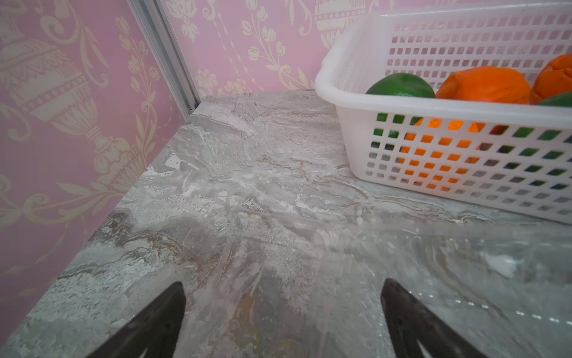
### What direction, left or right, puts the gripper in line with the green fruit located at 406,85?
right

### What is the full left/right, up/down, forward/back move of the jaws toward the white basket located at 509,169?
0.156 m right, then 0.029 m up, then 0.063 m forward

### what's the forward distance to the green fruit located at 406,85 from the fingertips along the gripper's axis
approx. 0.156 m

